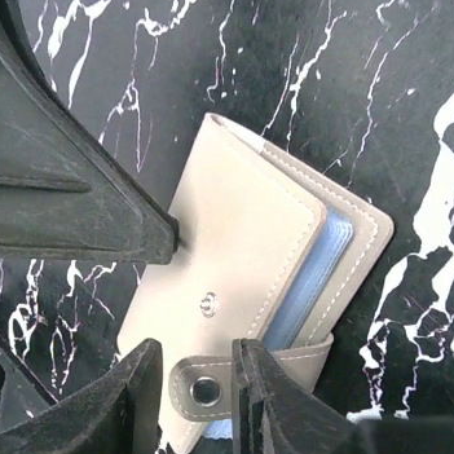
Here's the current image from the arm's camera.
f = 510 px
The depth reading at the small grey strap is 6 inches.
